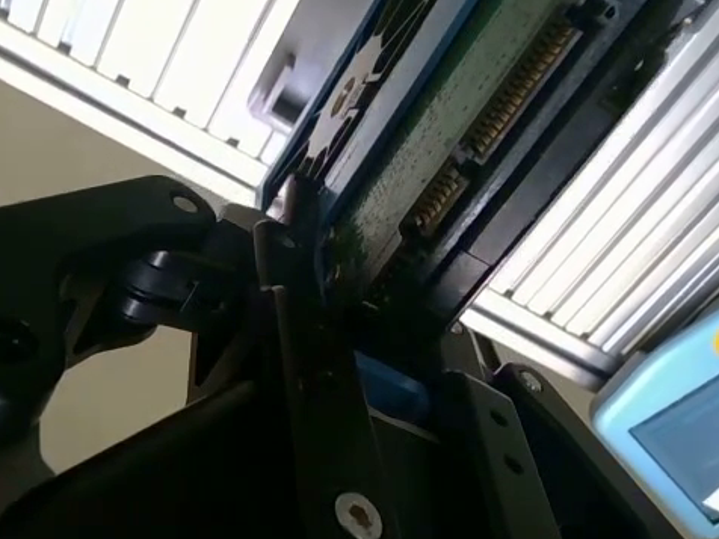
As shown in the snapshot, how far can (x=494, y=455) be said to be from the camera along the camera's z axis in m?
0.084

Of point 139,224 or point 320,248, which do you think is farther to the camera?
point 320,248

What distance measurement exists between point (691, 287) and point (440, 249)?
44.2cm

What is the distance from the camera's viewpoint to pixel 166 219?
98 millimetres

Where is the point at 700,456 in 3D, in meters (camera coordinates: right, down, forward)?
(0.282, 0.155, 0.510)

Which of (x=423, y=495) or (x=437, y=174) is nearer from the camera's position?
(x=423, y=495)

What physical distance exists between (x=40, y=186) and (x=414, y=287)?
1341 millimetres

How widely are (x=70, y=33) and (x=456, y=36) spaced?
331mm

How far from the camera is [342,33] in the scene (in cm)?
36.3

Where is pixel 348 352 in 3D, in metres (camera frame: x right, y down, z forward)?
(-0.002, 0.012, 0.089)

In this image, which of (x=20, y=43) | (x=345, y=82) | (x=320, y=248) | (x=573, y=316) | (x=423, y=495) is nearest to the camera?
(x=423, y=495)

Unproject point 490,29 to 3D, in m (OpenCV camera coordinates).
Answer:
(0.023, -0.043, 0.108)

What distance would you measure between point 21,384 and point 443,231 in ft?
0.234

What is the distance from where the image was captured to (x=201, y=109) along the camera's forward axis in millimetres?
387

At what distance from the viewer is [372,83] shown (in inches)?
5.96

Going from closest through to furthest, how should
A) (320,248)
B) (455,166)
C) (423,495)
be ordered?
(423,495) → (455,166) → (320,248)

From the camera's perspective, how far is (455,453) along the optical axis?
0.291ft

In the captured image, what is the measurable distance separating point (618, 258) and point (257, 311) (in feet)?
1.386

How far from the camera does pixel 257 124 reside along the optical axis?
15.53 inches

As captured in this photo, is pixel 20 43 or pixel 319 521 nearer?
pixel 319 521

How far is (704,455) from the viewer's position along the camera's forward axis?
1.673 feet

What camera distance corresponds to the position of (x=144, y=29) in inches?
14.20

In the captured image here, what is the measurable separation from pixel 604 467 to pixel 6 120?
4.460 feet
